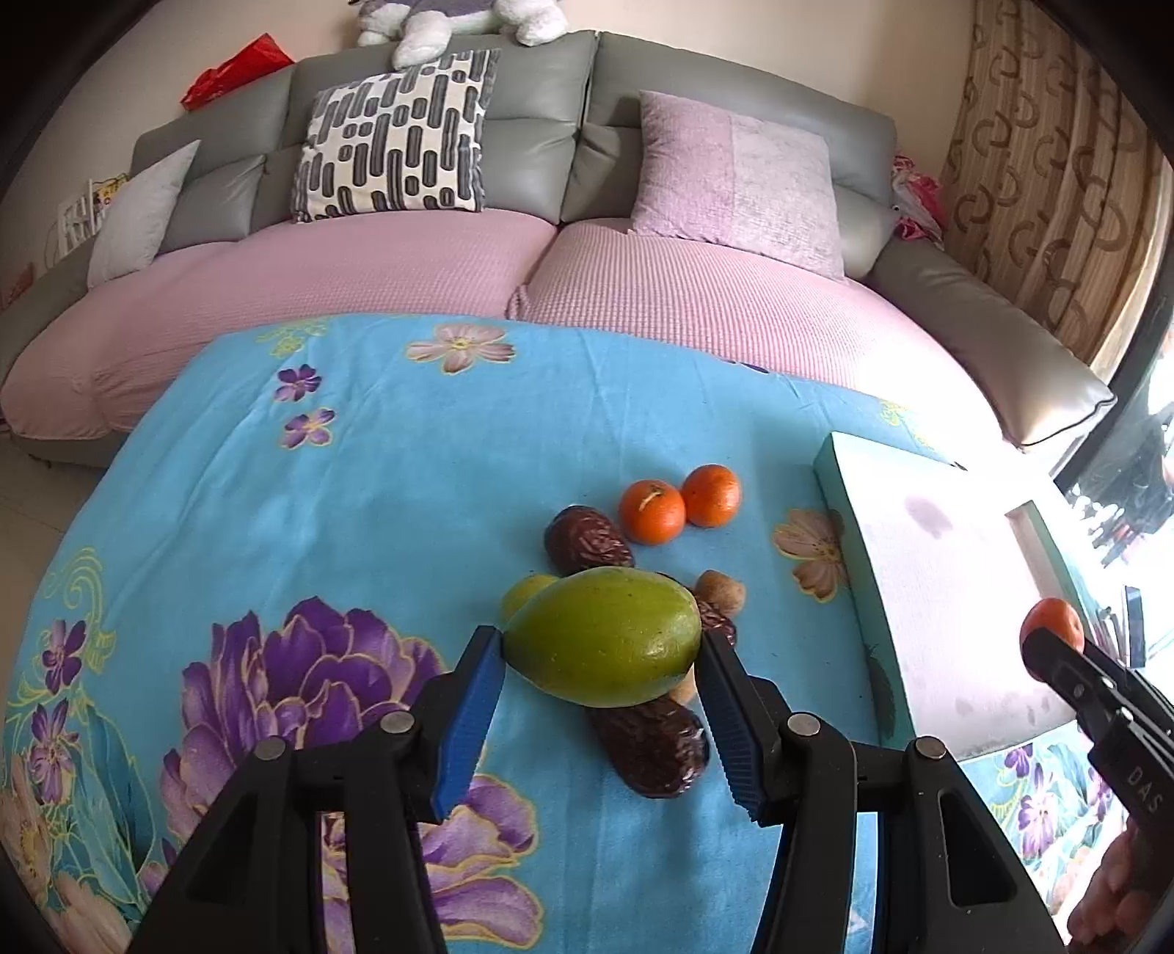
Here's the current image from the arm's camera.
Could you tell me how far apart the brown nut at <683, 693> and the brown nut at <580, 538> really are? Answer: About 3 inches.
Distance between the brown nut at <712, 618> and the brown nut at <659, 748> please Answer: About 3 inches.
